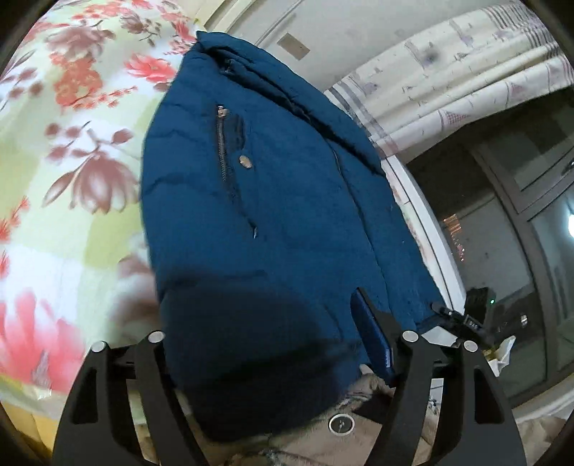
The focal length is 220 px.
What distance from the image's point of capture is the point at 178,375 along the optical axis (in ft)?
0.205

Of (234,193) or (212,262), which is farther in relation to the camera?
(234,193)

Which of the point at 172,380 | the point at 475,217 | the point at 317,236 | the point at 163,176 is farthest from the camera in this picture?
the point at 475,217

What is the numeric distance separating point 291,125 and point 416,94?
825 mm

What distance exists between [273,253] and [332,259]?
0.064 m

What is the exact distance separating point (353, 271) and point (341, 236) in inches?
1.48

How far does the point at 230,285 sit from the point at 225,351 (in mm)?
35

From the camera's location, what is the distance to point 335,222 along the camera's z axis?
223 mm

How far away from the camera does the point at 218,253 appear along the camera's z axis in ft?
0.380

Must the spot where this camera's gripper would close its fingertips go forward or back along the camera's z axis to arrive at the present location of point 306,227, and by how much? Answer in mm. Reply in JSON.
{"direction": "forward", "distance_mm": 57}

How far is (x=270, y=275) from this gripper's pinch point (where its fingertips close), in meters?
0.016

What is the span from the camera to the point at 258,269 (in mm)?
130

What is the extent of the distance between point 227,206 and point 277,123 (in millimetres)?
165

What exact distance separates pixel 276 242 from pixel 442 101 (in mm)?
858

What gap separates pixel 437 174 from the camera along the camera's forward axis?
1065 mm

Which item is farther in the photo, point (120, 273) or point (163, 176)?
point (163, 176)

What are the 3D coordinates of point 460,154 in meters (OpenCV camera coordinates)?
(0.979, -0.471, 0.920)

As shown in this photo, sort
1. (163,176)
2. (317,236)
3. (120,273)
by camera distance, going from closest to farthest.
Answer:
(120,273) < (163,176) < (317,236)

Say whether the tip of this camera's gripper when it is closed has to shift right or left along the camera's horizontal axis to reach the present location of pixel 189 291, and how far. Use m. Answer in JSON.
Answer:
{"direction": "left", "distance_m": 0.046}

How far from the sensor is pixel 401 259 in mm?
328

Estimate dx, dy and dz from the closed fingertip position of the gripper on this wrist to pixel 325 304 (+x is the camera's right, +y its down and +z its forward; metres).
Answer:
(0.027, 0.015, 0.026)

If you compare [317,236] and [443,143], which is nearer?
[317,236]

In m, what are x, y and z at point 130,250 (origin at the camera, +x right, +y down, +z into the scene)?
(-0.088, 0.008, 0.101)

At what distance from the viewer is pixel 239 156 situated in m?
0.174

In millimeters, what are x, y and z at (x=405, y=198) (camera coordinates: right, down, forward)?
(420, -136, 710)

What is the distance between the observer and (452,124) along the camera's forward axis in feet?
1.879

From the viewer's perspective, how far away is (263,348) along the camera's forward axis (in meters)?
0.095
